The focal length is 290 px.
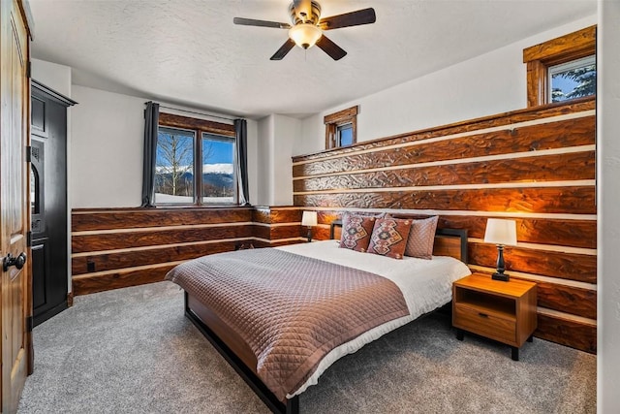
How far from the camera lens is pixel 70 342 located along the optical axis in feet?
8.14

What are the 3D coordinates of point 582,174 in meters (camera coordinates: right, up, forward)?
(2.22, 0.27, 2.36)

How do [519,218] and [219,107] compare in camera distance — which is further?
[219,107]

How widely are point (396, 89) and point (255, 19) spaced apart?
231 centimetres

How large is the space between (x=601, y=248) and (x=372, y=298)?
1334 mm

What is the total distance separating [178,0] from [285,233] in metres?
3.70

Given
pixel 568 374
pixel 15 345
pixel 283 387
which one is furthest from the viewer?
pixel 568 374

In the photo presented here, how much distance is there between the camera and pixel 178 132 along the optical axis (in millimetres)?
4965

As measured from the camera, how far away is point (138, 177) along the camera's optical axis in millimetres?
4457

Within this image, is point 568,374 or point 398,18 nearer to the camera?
point 568,374

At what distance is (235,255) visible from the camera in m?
3.08

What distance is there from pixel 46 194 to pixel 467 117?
15.0ft

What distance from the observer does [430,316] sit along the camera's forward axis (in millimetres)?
3053

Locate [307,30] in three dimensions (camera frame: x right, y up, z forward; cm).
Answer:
(-2, 136, 223)

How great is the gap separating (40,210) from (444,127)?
4.31m

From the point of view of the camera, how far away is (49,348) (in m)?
2.39

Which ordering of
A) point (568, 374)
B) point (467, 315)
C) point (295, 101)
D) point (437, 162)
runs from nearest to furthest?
point (568, 374) → point (467, 315) → point (437, 162) → point (295, 101)

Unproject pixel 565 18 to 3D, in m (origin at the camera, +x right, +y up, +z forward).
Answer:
(2.20, 1.62, 2.50)

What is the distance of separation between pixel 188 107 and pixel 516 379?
5.31 m

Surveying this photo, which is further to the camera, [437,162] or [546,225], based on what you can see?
[437,162]

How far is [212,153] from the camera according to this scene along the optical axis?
535 cm

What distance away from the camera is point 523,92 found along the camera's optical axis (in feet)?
9.30

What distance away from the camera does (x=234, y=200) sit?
5586mm
